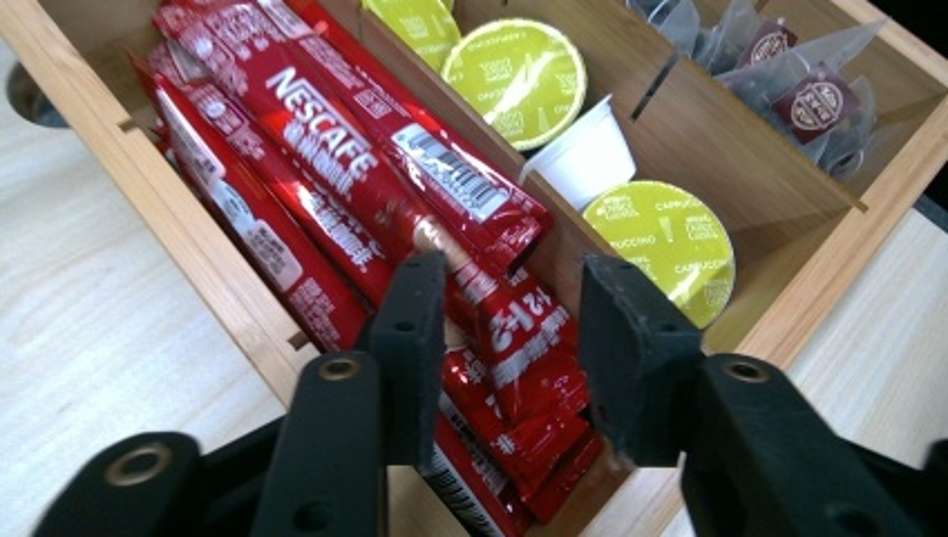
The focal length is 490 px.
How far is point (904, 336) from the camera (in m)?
0.213
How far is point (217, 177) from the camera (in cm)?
11.4
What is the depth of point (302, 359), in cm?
10.3
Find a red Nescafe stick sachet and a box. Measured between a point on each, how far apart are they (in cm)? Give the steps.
Red Nescafe stick sachet: pixel (327, 307), depth ≈ 11.4 cm
Box: pixel (808, 224), depth ≈ 15.2 cm
Offset in the image plane ≈ 14.2 cm
Depth offset = 15.2 − 11.4 = 3.8 cm
Distance = √(offset in the image plane² + depth offset²) = √(14.2² + 3.8²) = 14.7 cm
